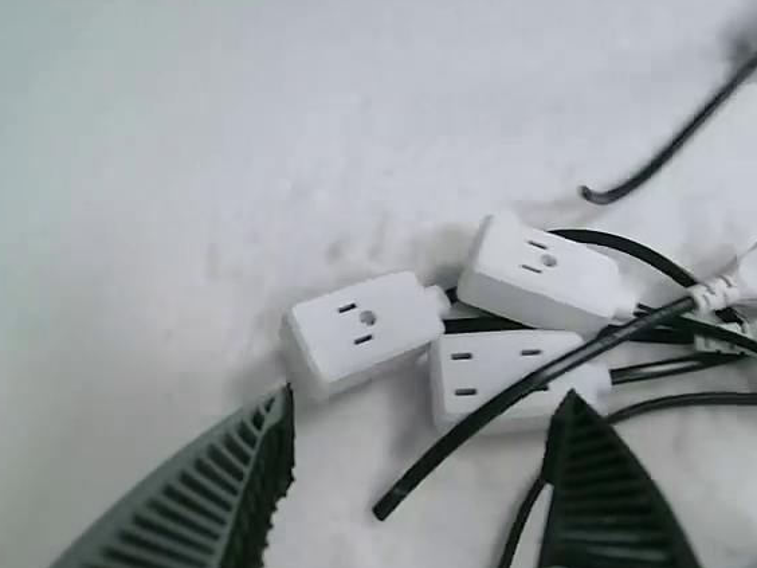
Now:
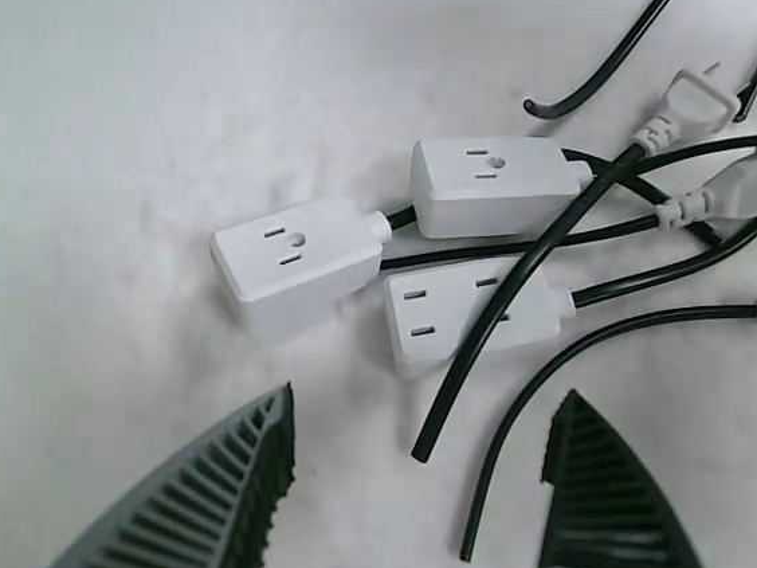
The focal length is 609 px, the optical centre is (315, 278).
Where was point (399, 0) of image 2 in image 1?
[464, 84]
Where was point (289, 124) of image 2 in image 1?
[354, 187]
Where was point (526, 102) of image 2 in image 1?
[583, 188]
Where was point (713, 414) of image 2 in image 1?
[737, 498]
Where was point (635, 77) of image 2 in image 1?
[681, 173]
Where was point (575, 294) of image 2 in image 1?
[612, 372]
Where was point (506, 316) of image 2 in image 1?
[546, 386]
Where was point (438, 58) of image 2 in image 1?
[496, 140]
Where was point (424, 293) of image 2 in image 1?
[470, 355]
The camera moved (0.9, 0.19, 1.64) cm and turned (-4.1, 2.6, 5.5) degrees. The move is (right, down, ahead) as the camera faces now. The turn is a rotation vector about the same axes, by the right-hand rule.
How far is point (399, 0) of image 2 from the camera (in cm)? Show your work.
In image 1: (464, 84)
Lens distortion: small
Corrected for the turn = (464, 84) rotated by (4.1, -2.6, -5.5) degrees = (417, 24)
Parallax in y = 24 − 0 = 24 px
Pixels from centre = 24 − 278 = -254 px
Depth = (focal length × move down − pixels from centre × move ahead) ÷ parallax = (609 × 0.19 − (-254) × 1.64) ÷ 24 = (115.71 − (-416.56)) ÷ 24 = 532.27 ÷ 24 = 22.2 cm
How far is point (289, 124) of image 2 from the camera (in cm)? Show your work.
In image 1: (354, 187)
Lens distortion: small
Corrected for the turn = (354, 187) rotated by (4.1, -2.6, -5.5) degrees = (316, 140)
Parallax in x = 316 − 289 = 27 px
Pixels from centre = 316 − 315 = 1 px
Depth = (focal length × move right − pixels from centre × move ahead) ÷ parallax = (609 × 0.9 − 1 × 1.64) ÷ 27 = (548.1 − 1.64) ÷ 27 = 546.46 ÷ 27 = 20.2 cm
